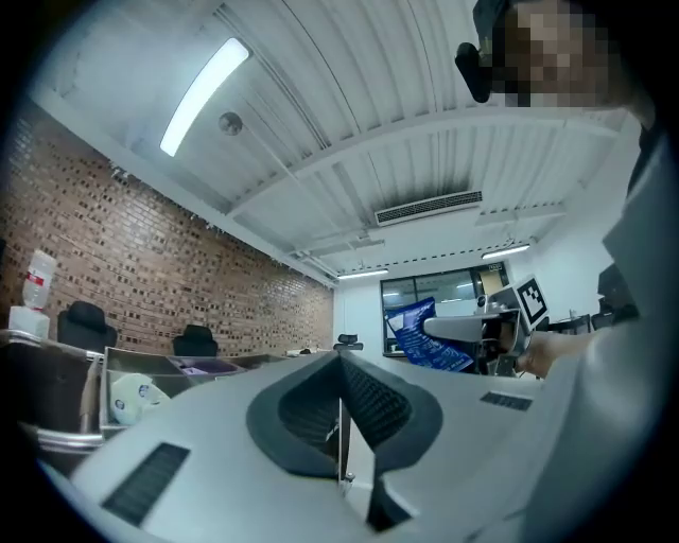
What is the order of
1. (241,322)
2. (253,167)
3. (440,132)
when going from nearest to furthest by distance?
(440,132), (253,167), (241,322)

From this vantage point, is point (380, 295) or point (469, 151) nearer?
point (469, 151)

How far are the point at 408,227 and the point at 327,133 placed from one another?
2.04 meters

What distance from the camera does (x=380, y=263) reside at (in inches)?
204.35

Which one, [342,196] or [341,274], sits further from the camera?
[341,274]

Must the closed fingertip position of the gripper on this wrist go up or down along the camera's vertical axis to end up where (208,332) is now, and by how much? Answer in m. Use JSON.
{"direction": "down", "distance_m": 0.924}

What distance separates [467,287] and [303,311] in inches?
216.18

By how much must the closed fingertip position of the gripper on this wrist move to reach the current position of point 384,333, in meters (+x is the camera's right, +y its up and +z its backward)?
(1.433, -2.242, -4.966)

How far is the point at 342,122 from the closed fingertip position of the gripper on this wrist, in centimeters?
234.0

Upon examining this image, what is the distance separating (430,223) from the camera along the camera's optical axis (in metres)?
2.61

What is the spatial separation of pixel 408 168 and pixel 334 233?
2151mm

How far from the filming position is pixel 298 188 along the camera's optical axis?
8.217 ft

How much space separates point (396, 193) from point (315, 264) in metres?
3.00

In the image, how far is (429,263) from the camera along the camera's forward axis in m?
5.19

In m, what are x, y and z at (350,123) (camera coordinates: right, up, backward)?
(0.103, 1.758, -1.562)

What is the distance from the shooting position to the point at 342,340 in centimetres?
331.5

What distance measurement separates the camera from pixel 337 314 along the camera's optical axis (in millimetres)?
5798

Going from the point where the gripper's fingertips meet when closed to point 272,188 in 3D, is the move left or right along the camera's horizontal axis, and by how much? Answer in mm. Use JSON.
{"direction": "left", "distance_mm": 1092}

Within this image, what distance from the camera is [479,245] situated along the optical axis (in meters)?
4.00

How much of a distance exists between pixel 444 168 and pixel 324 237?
2.86 metres

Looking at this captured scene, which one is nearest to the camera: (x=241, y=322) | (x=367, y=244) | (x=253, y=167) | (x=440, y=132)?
(x=440, y=132)

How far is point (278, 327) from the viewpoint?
3.52 meters

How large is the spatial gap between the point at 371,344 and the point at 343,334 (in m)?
2.30

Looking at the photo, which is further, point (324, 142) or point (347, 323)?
point (347, 323)

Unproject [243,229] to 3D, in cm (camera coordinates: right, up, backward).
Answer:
(-208.2, 77.6, -299.8)

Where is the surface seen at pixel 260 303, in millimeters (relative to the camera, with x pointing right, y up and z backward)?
(-1760, -811, -3156)

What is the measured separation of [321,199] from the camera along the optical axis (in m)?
2.73
